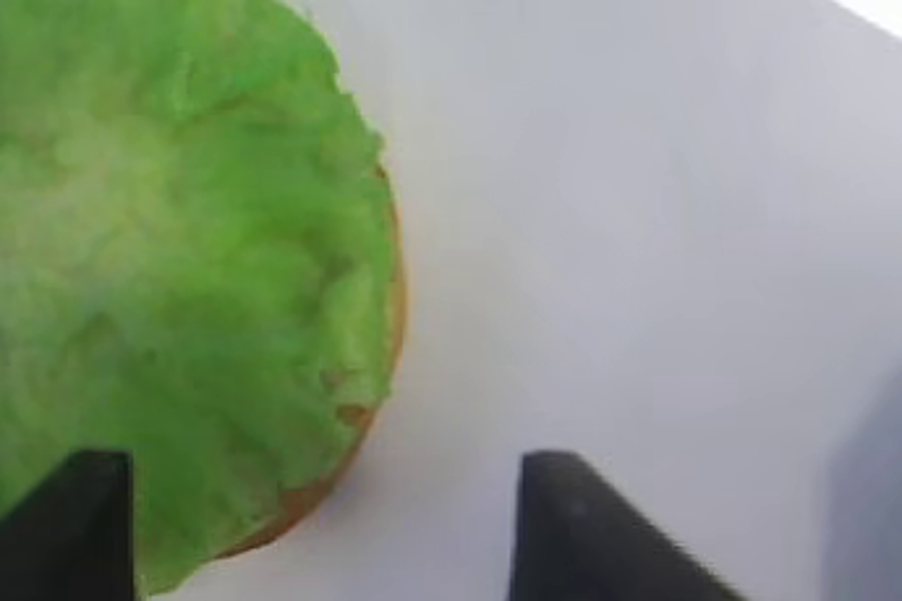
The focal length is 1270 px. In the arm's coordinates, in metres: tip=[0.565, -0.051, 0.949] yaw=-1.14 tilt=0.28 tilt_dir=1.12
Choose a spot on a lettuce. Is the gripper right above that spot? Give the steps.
Lettuce: at (53, 199)
Spot straight below the gripper: (429, 323)
Offset right in the picture ≈ -0.063 m
Offset up in the picture ≈ 0.024 m
Picture right, in the arm's axes = (cos(yaw), sin(yaw)) = (cos(-1.14), sin(-1.14)) = (0.418, -0.909)
Picture up, in the arm's axes = (-sin(yaw), cos(yaw)) = (0.909, 0.418)
Move = offset right * picture right + offset up * picture up = -0.063 * (0.418, -0.909) + 0.024 * (0.909, 0.418) = (-0.005, 0.067) m
New position = tip + move = (0.565, -0.051) + (-0.005, 0.067) = (0.560, 0.016) m
Distance to move = sqrt((-0.005)^2 + 0.067^2) = 0.067 m
Lined up (within 0.02 m)? 0.067 >= 0.02, so no
